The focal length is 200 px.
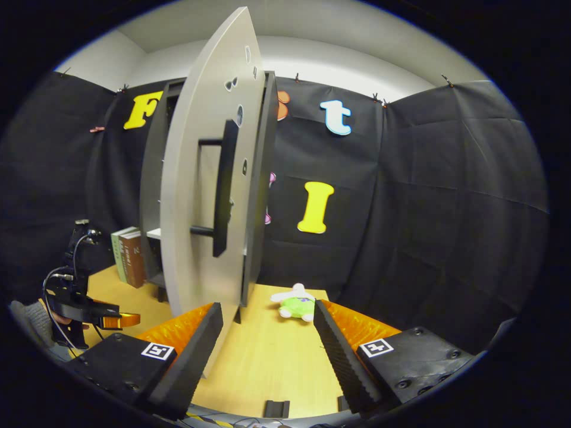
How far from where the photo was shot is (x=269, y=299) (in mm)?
743

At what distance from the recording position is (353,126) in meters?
0.950

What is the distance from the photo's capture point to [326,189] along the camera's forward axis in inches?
38.75

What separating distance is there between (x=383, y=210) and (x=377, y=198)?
0.093 metres

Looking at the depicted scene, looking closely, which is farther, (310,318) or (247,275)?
(310,318)

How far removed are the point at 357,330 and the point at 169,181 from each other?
0.176 metres

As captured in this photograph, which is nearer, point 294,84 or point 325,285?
point 294,84

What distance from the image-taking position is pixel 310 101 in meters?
0.903

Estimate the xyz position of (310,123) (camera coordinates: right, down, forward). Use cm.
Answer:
(14.5, -55.4, 91.8)

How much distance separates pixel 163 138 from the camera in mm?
496

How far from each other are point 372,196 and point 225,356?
43.54 inches

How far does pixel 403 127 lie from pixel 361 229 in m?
0.728

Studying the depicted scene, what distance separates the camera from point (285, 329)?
558 millimetres

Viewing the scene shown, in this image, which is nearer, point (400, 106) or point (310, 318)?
point (310, 318)

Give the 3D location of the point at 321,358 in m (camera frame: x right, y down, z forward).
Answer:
(0.132, 0.507, 0.424)

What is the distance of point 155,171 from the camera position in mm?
497

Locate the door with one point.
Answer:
(199, 226)

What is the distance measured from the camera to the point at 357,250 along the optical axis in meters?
1.082
